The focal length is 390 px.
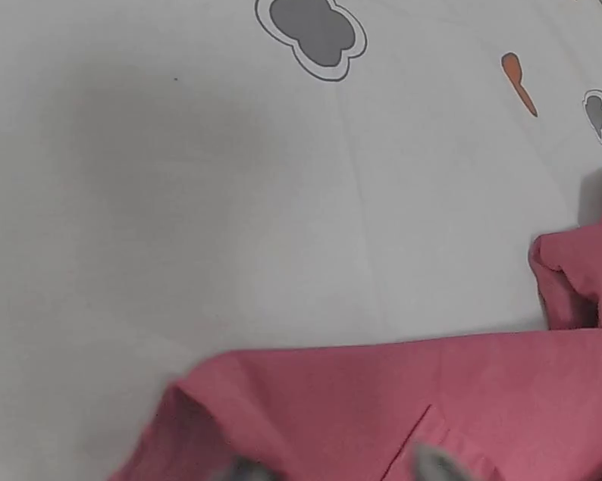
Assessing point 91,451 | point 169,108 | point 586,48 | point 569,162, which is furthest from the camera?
point 586,48

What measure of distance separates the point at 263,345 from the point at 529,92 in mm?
228

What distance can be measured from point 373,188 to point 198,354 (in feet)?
0.269

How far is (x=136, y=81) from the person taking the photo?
10.5 centimetres

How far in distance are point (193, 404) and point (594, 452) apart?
0.525 feet

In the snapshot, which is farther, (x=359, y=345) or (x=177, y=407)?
(x=359, y=345)

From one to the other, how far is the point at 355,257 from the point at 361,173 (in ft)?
0.101

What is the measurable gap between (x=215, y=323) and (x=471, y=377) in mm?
86

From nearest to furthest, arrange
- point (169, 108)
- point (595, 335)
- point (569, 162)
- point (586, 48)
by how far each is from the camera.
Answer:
point (169, 108), point (595, 335), point (569, 162), point (586, 48)

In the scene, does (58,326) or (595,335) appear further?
(595,335)

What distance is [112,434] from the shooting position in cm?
8.6

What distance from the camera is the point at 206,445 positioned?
0.086 m

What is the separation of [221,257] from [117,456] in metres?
0.058

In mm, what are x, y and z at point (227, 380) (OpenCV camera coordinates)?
(-18, 35, 94)

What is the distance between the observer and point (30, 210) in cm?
8.7

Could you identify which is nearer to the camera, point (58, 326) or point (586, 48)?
point (58, 326)

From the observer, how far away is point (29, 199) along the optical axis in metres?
0.087

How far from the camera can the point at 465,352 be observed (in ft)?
0.409

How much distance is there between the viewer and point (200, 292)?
104 mm

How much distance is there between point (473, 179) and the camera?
0.557 feet

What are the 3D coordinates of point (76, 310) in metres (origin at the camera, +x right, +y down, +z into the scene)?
(-0.055, 0.017, 0.088)

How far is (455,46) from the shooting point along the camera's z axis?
185 millimetres

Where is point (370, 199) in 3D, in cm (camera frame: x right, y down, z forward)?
(2.4, -1.5, 13.8)
